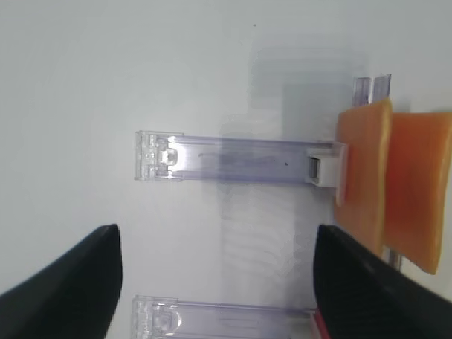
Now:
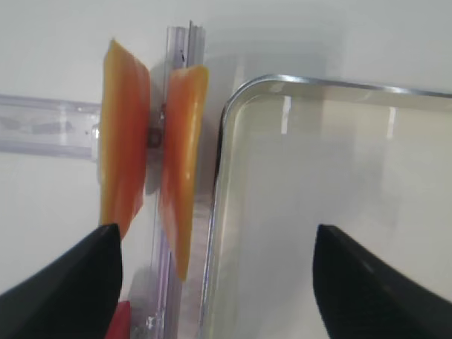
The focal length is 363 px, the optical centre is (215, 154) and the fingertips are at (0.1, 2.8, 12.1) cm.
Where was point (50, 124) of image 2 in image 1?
[259, 159]
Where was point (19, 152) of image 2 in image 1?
[234, 181]
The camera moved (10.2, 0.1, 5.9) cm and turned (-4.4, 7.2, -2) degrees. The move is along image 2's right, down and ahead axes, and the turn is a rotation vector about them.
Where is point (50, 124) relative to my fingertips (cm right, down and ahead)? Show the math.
Same point in image 1: (259, 159)
Lens distortion: small
Without the rotation = (259, 159) rotated by (4.4, -7.2, 2) degrees = (213, 132)
Disparity in x = 213 - 50 = 163 px
Pixels from centre = 213 - 215 = -2 px
Depth = (focal length * move right - pixels from centre * move ahead) / disparity = (363 * 10.2 - (-2) * 5.9) / 163 = (3702.6 - (-11.8)) / 163 = 3714.4 / 163 = 22.8 cm
Right of the camera = (x - centre x) * depth / focal length = (50 - 215) * 22.8 / 363 = -10.4 cm
Down from the camera = (y - centre y) * depth / focal length = (124 - 154) * 22.8 / 363 = -1.9 cm
From the fingertips = (right, down, depth) - fingertips = (-10.4, -1.9, 22.8) - (0.1, 2.8, 12.1) = (-10.5, -4.7, 10.7) cm
Between the fingers? no
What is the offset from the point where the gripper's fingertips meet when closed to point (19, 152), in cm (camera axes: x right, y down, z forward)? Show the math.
Same point in image 1: (234, 181)
Lens distortion: small
Without the rotation = (234, 181) rotated by (4.4, -7.2, 2) degrees = (188, 153)
Disparity in x = 188 - 19 = 169 px
Pixels from centre = 188 - 215 = -27 px
Depth = (focal length * move right - pixels from centre * move ahead) / disparity = (363 * 10.2 - (-27) * 5.9) / 169 = (3702.6 - (-159.3)) / 169 = 3861.9 / 169 = 22.9 cm
Right of the camera = (x - centre x) * depth / focal length = (19 - 215) * 22.9 / 363 = -12.4 cm
Down from the camera = (y - centre y) * depth / focal length = (152 - 154) * 22.9 / 363 = -0.1 cm
From the fingertips = (right, down, depth) - fingertips = (-12.4, -0.1, 22.9) - (0.1, 2.8, 12.1) = (-12.5, -2.9, 10.8) cm
Between the fingers? no
